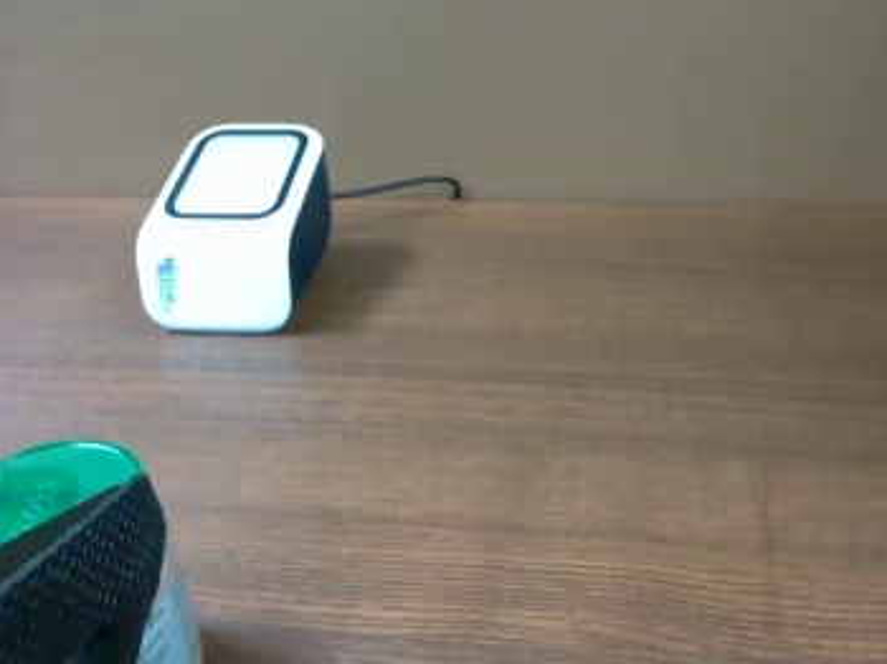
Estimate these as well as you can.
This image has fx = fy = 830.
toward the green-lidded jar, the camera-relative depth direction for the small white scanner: closer
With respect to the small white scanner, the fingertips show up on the right side of the frame.
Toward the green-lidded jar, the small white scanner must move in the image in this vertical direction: down.
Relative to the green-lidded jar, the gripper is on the right.
